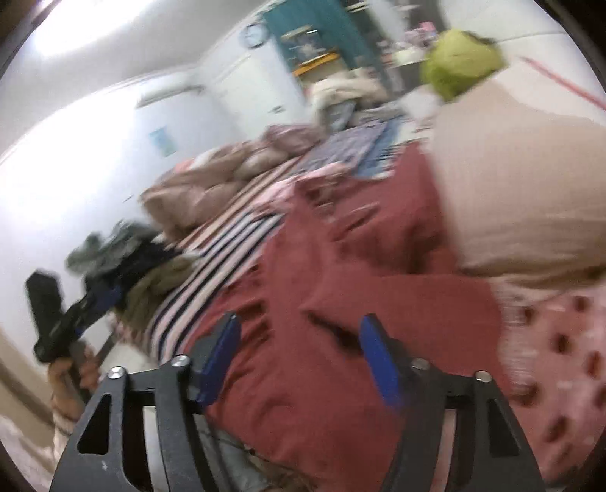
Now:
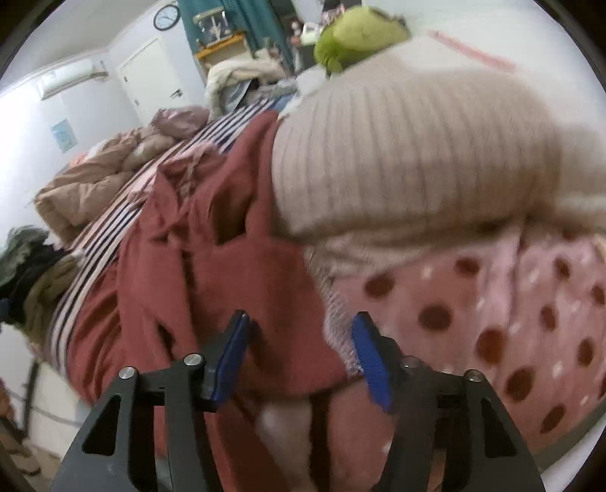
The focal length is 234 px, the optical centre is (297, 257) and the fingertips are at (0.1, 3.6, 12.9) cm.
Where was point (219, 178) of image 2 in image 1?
[393, 209]
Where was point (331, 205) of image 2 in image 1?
[509, 248]
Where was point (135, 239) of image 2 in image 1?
[281, 251]
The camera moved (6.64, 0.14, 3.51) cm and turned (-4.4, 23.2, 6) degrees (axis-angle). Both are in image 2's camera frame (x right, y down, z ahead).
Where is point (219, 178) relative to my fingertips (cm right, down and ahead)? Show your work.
Match in image 1: (393, 209)
Lens distortion: too large to triangulate
Depth ≈ 16.4 cm
Right of the camera ≈ -5.9 cm
Down from the camera ≈ -6.0 cm
Offset = (right, down, depth) − fingertips = (-5.9, -6.0, 16.4) − (0.1, 3.6, 12.9) = (-6.0, -9.6, 3.5) cm
If I closed now, would that point be between the fingertips? no
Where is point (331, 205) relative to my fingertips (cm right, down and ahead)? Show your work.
Match in image 1: (509, 248)
Lens distortion: too large to triangulate
Depth ≈ 14.1 cm
Right of the camera = (x − centre x) × depth ÷ focal length = (331 − 297) × 14.1 ÷ 234 = 2.0 cm
Down from the camera = (y − centre y) × depth ÷ focal length = (205 − 257) × 14.1 ÷ 234 = -3.1 cm
Offset = (right, down, depth) − fingertips = (2.0, -3.1, 14.1) − (0.1, 3.6, 12.9) = (1.9, -6.7, 1.2) cm
If I closed now, would that point be between the fingertips? no
